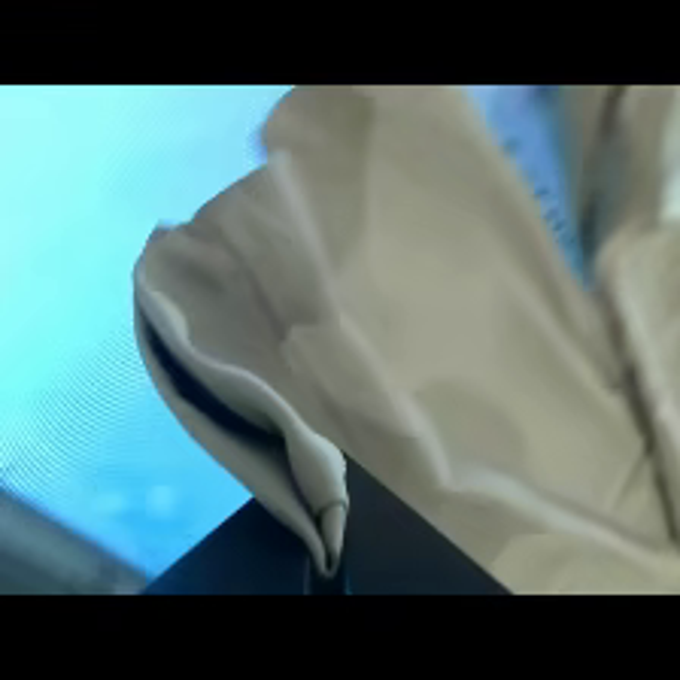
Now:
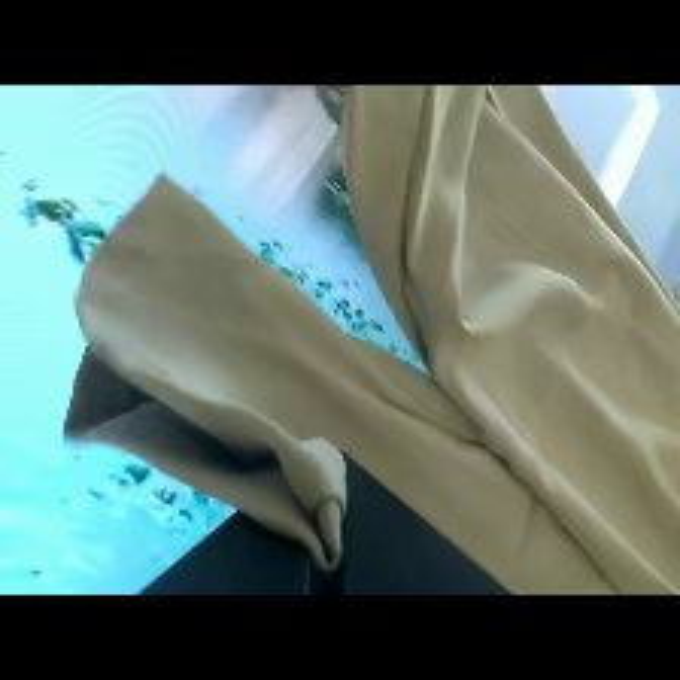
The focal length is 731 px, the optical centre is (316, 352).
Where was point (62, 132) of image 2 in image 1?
out of view
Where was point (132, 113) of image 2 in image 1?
out of view
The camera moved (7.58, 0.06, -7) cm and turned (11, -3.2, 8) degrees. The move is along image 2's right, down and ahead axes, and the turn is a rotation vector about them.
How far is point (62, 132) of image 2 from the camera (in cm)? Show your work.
In image 1: out of view, so can't triangulate
Depth by eye ≈ 29.3 cm
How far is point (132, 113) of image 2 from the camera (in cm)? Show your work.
In image 1: out of view, so can't triangulate
Depth by eye ≈ 31.0 cm
